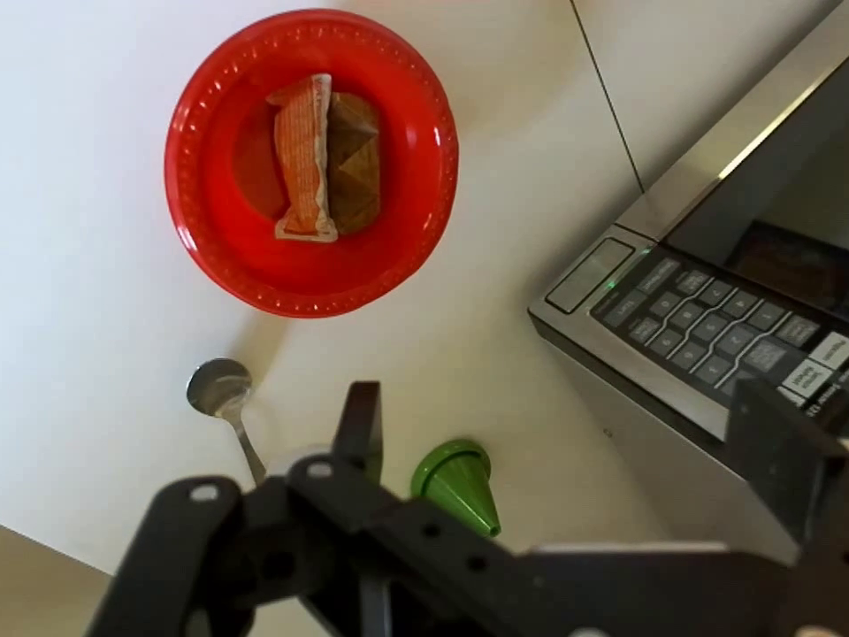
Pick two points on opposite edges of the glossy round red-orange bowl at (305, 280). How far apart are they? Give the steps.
Real span ≈ 14.5 cm
Edge pixels: (164, 163), (457, 163)
Span in the image = 457 - 164 = 293 px
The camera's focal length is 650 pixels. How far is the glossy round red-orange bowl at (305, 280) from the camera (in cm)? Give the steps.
Depth = focal length · real span / span in the image = 650 · 14.5 / 293 = 32.2 cm
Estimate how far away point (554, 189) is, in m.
0.452
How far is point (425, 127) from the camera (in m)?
0.338
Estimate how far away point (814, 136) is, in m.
0.428
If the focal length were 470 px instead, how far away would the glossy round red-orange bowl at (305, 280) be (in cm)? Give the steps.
Depth = focal length · real span / span in the image = 470 · 14.5 / 293 = 23.3 cm
